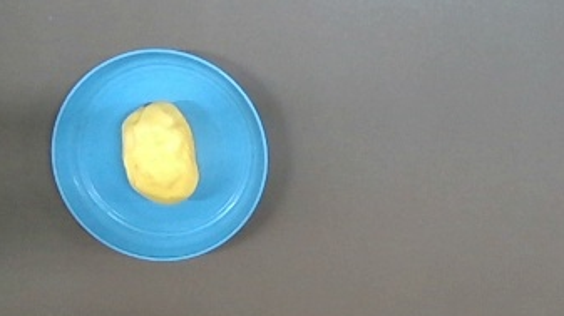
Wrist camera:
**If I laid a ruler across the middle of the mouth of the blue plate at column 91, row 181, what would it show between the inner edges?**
184 mm

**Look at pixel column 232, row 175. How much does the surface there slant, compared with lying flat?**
16°

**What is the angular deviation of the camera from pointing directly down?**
13°

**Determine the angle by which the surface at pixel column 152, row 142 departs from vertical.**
86°

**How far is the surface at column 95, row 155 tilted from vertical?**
80°

